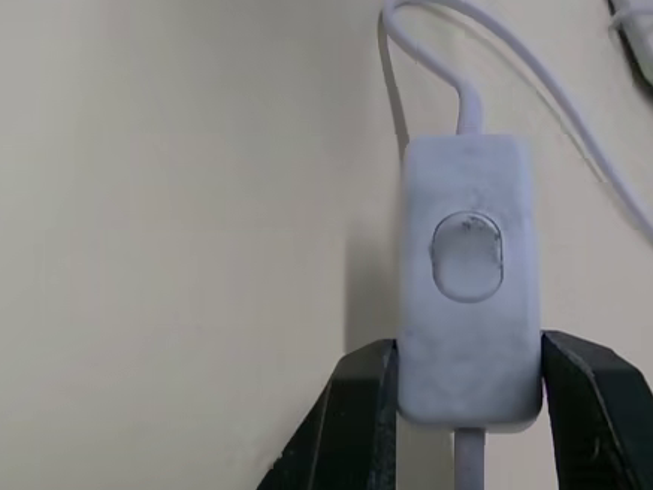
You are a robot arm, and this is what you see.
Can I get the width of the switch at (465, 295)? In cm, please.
Around 1.2 centimetres.
